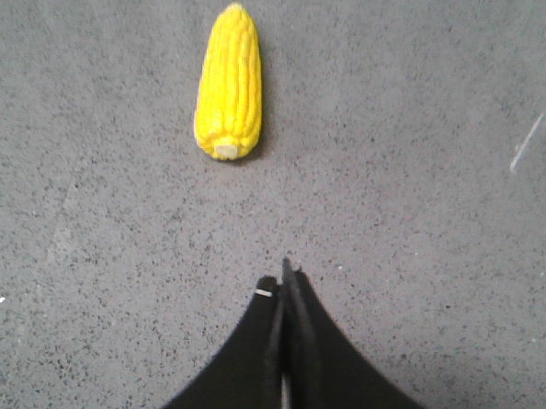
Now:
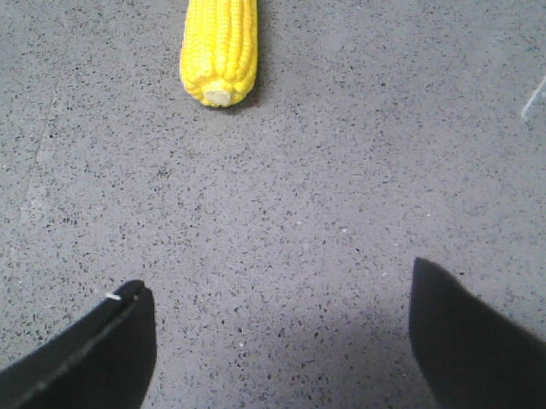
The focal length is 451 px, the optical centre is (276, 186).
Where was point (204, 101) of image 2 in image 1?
[214, 155]
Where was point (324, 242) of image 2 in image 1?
[321, 278]
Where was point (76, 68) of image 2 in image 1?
[101, 127]
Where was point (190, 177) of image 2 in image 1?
[201, 221]
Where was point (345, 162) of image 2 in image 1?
[339, 207]
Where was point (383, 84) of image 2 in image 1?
[373, 139]
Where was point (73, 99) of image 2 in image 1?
[98, 154]
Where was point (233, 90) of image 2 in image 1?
[239, 145]
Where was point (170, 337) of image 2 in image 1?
[180, 366]
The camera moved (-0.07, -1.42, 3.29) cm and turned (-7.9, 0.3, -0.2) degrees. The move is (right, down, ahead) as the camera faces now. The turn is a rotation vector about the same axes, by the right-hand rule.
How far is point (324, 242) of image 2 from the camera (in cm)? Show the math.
In image 1: (321, 278)
Lens distortion: small
Without the rotation = (321, 278) rotated by (7.9, -0.3, 0.2) degrees = (318, 215)
Parallax in y = 215 - 242 = -27 px
Pixels from centre = 215 - 186 = 29 px
Depth = (focal length * move down - pixels from centre * move ahead) / parallax = (451 * (-1.42) - 29 * 3.29) / (-27) = (-640.42 - 95.41) / (-27) = -735.83 / (-27) = 27.3 cm
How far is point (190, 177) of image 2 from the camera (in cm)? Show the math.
In image 1: (201, 221)
Lens distortion: small
Without the rotation = (201, 221) rotated by (7.9, -0.3, 0.2) degrees = (199, 158)
Parallax in y = 158 - 177 = -19 px
Pixels from centre = 158 - 186 = -28 px
Depth = (focal length * move down - pixels from centre * move ahead) / parallax = (451 * (-1.42) - (-28) * 3.29) / (-19) = (-640.42 - (-92.12)) / (-19) = -548.3 / (-19) = 28.9 cm
